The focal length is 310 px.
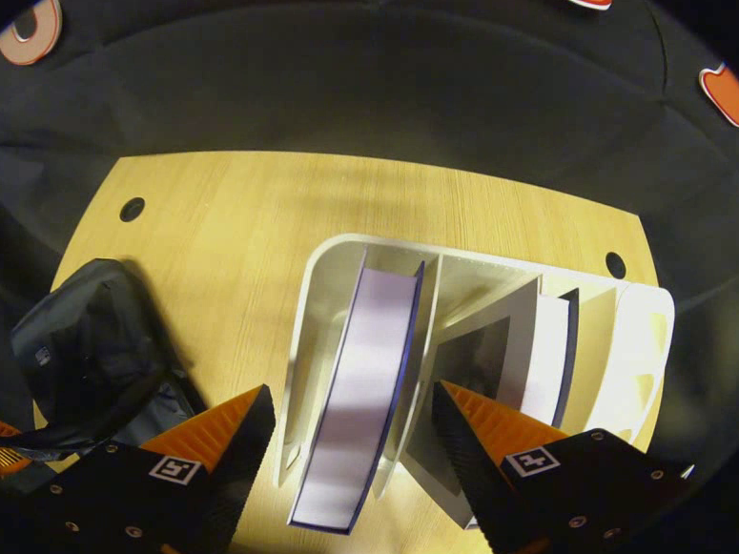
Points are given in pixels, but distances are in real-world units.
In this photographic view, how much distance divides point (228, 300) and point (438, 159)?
14.34 inches

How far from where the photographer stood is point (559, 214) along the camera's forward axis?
432mm

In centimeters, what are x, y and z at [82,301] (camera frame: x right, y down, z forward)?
(-36.4, 4.0, 25.8)

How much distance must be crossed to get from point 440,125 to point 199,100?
0.312 m

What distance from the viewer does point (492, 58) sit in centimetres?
19.5

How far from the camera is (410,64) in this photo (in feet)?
0.739

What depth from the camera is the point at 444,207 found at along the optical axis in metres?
0.421

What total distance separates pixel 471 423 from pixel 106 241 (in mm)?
573

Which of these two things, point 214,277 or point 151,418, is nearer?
point 151,418

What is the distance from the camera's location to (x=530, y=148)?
1.062 feet

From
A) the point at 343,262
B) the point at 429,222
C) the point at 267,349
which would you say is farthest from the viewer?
the point at 429,222

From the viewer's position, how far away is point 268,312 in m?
0.352

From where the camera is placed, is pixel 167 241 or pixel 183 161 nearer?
pixel 167 241

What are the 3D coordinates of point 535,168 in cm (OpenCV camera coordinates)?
(24.5, -17.5, 37.0)

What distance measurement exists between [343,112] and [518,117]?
20.8cm

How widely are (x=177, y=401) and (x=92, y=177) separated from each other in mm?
603

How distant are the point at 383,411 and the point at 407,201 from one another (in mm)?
359

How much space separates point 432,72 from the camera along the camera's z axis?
0.233 meters

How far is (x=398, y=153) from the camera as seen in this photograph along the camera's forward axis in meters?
0.410

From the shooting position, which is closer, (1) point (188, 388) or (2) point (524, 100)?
(2) point (524, 100)

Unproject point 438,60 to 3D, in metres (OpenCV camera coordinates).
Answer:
(0.072, -0.230, 0.214)

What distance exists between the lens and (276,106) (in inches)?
12.24

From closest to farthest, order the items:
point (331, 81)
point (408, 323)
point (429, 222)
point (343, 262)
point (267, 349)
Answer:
1. point (408, 323)
2. point (343, 262)
3. point (331, 81)
4. point (267, 349)
5. point (429, 222)
